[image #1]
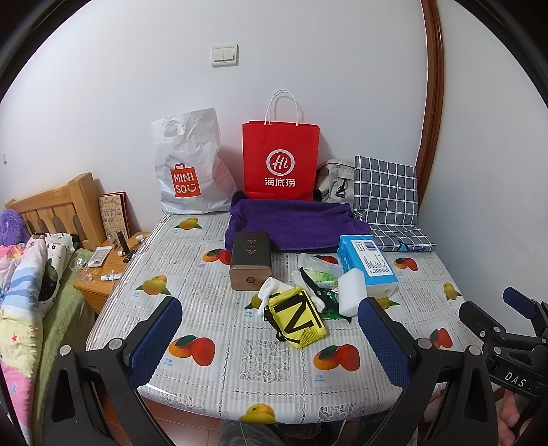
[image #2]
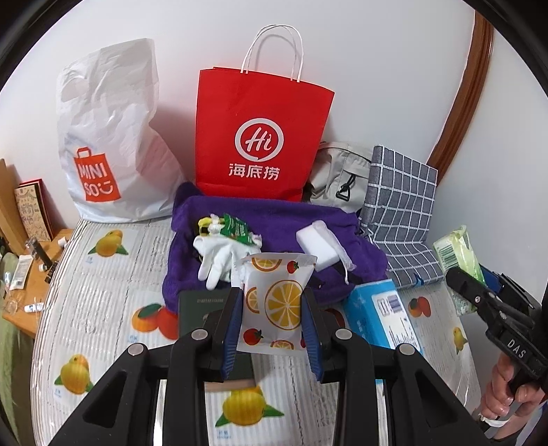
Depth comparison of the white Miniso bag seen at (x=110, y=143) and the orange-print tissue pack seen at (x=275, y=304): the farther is the white Miniso bag.
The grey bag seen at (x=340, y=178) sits 0.46 m from the camera.
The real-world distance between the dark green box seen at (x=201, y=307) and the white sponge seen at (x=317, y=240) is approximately 0.23 m.
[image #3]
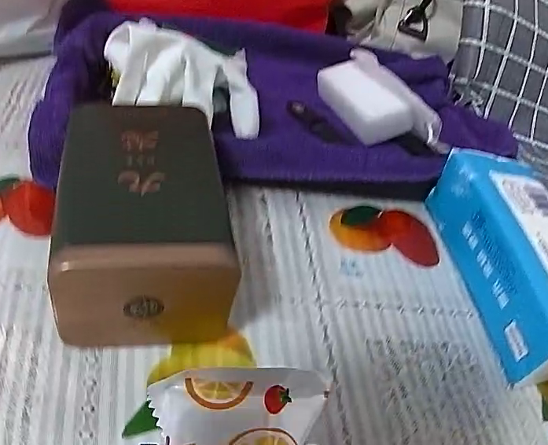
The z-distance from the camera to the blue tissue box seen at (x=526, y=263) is 0.26 m.
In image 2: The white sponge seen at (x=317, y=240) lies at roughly 0.38 m from the camera.
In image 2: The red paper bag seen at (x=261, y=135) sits 0.36 m from the camera.
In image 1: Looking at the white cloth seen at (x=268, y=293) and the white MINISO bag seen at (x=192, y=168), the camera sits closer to the white cloth.
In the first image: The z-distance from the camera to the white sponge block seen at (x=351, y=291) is 0.36 m.
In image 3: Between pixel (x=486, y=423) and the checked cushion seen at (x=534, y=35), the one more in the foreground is pixel (x=486, y=423).
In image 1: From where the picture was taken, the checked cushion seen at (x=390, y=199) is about 0.61 m away.
